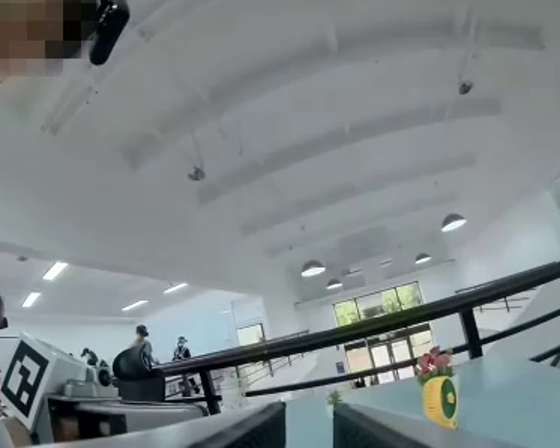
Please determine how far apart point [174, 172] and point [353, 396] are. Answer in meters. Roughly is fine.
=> roughly 3.49 meters
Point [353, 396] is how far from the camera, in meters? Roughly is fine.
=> roughly 0.64 meters
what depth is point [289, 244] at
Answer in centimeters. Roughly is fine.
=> roughly 590 centimeters
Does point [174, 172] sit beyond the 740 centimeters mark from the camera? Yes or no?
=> no
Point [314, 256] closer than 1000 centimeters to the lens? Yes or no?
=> yes
